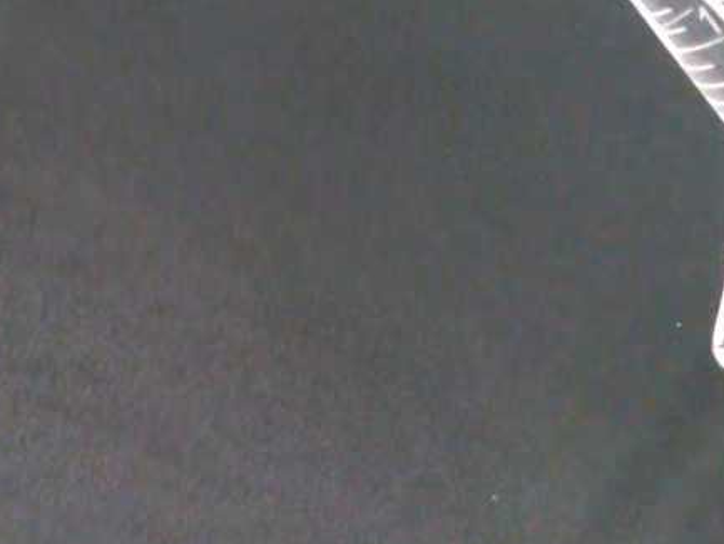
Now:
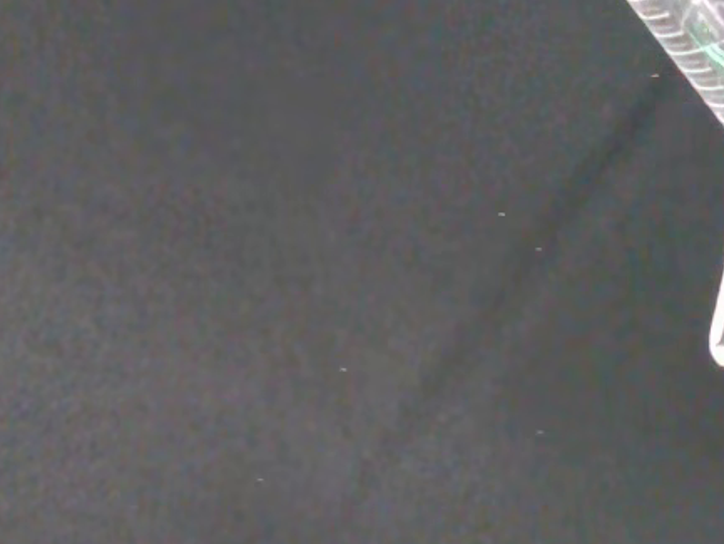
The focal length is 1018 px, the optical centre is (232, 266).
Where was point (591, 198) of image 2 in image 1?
out of view
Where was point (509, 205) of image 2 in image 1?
[686, 315]
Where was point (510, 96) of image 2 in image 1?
[684, 192]
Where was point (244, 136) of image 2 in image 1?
[381, 232]
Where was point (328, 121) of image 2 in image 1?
[474, 217]
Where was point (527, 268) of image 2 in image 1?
[711, 389]
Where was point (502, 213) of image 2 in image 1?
[678, 324]
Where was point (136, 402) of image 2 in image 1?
[258, 522]
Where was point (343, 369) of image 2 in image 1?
[494, 497]
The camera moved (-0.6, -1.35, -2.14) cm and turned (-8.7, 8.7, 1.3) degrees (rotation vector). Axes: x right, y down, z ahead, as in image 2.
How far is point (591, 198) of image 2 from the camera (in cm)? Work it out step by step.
Same point in image 1: out of view, so can't triangulate
Depth by eye ≈ 31.3 cm
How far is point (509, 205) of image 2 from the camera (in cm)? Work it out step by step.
Same point in image 1: (686, 315)
Lens distortion: small
Corrected for the turn = (686, 315) rotated by (8.7, -8.7, -1.3) degrees = (512, 153)
Disparity in y = 153 - 205 = -52 px
Pixels from centre = 153 - 266 = -113 px
Depth = (focal length · move down - pixels from centre · move ahead) / disparity = (1018 · (-1.35) - (-113) · (-2.14)) / (-52) = (-1374.3 - 241.82) / (-52) = -1616.12 / (-52) = 31.1 cm
